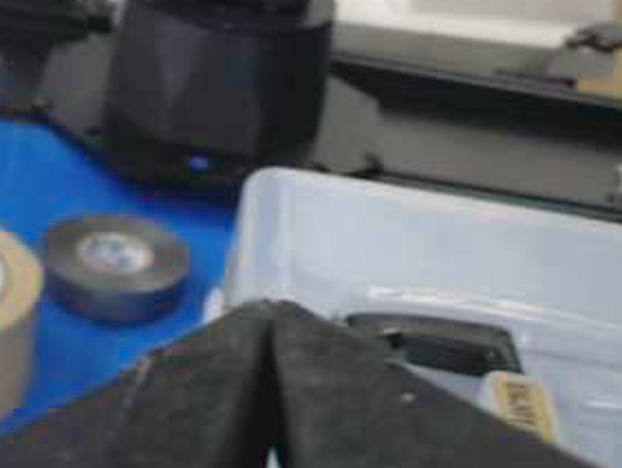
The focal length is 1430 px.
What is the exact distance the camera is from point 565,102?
0.969 meters

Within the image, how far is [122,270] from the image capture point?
2.246ft

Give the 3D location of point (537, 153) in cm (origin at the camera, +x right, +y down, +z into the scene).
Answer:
(14.5, -5.2, 92.6)

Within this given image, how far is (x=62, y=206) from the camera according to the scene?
2.494 feet

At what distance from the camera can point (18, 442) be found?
104 mm

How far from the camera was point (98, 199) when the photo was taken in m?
0.774

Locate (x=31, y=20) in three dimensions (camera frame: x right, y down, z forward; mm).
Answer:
(-184, -140, 946)

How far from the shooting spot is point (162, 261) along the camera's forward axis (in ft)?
2.278

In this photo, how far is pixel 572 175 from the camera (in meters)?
0.906

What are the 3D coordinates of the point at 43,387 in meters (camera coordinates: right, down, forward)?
(-0.117, 0.067, 0.621)

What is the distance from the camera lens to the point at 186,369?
122 millimetres

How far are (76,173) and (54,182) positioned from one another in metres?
0.017

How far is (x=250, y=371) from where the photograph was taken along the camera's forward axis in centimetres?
12.6
